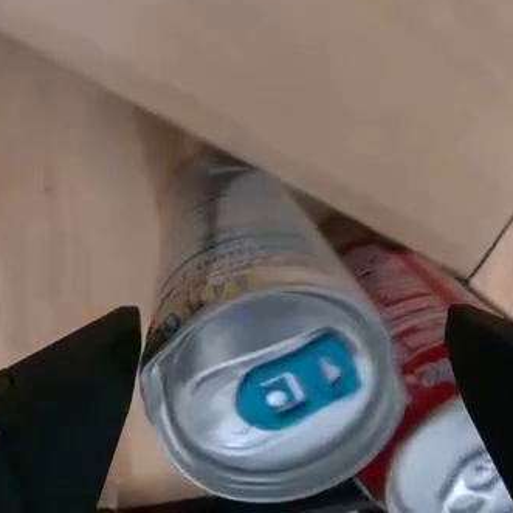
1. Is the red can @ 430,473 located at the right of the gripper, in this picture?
Yep.
